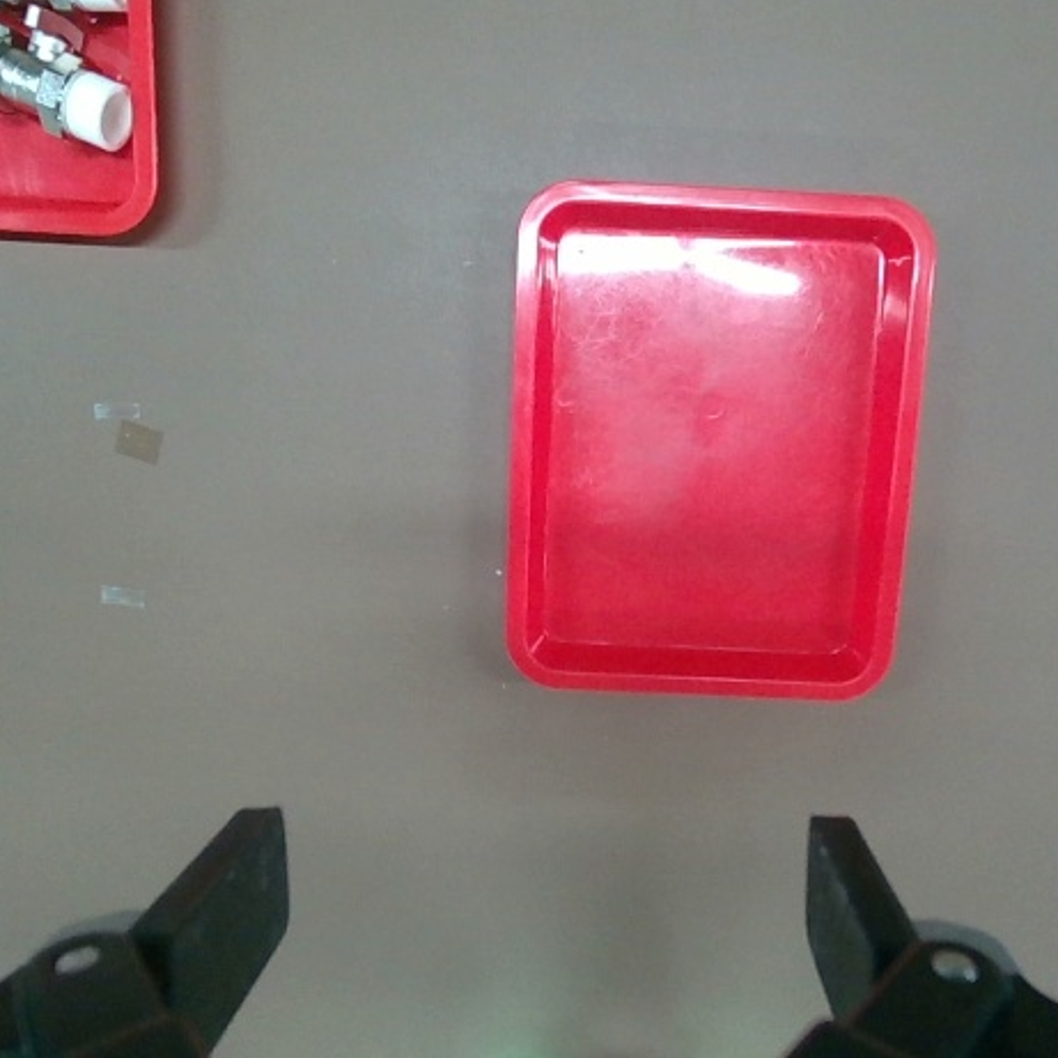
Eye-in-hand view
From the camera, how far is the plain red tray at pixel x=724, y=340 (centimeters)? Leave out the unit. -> 59.2
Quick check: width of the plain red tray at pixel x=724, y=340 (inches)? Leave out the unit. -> 10.2
